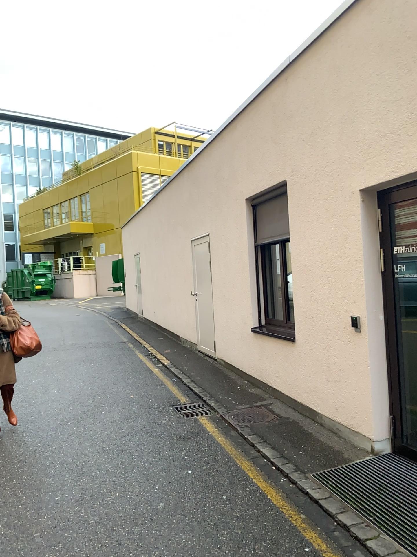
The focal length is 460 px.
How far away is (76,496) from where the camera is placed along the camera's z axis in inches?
131

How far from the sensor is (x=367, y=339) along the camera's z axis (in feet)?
12.6

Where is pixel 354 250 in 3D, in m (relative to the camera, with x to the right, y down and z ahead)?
(1.22, -0.19, 3.87)

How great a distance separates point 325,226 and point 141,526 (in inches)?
113

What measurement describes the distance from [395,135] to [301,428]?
2.85m

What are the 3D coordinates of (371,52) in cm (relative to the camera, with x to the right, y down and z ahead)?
(125, -168, 353)

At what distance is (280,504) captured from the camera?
3168 mm

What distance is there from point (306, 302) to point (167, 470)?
2.10 m

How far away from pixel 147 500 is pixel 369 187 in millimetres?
2841

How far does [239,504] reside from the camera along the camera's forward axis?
126 inches

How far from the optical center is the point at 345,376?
13.4ft

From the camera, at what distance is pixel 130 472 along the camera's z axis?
3682 millimetres

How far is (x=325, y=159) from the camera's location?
13.8ft

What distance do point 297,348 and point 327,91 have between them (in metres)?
2.57

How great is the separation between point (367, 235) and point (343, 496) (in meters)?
1.96

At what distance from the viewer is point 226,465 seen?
377cm

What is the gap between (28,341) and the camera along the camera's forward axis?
467 centimetres

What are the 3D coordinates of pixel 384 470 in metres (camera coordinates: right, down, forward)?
(1.35, 1.51, 3.54)
